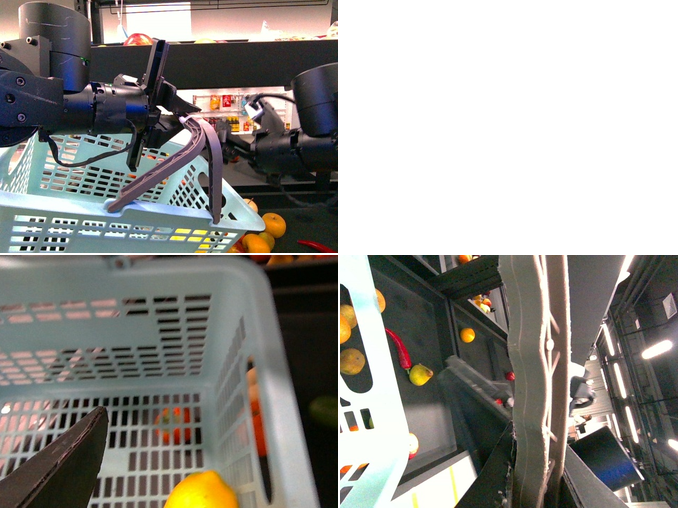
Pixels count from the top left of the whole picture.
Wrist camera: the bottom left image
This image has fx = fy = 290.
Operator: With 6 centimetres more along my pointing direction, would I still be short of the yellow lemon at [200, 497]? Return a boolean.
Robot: True
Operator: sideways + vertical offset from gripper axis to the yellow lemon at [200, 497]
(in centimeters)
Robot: Left: 0.6 centimetres, down: 17.4 centimetres
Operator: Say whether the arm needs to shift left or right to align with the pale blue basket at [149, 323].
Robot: Left
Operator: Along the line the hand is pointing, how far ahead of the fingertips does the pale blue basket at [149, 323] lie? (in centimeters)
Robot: 19.6 centimetres
